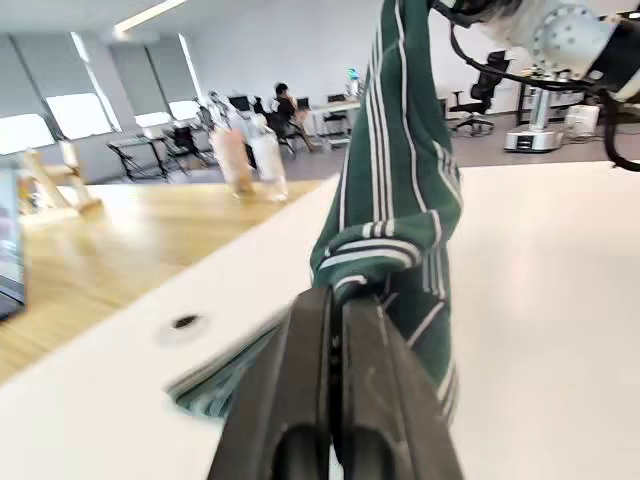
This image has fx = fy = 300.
Which lies at the greater depth: the surface at (294,329) or the surface at (433,228)?
Answer: surface at (433,228)
Work out how far the surface at (346,340) is from the camera's viewpoint. Give it in centimetres.
Answer: 7.0
How much greater is the camera distance to the surface at (450,214) than to the surface at (413,459)? Give it in centimetres.
Answer: 6.9
does the camera sit more than 5 cm from the surface at (414,248)
Yes or no?
Answer: Yes.
How far into the scene is the surface at (349,308), counting from the camera? Give it in centimetres.
Answer: 8.0
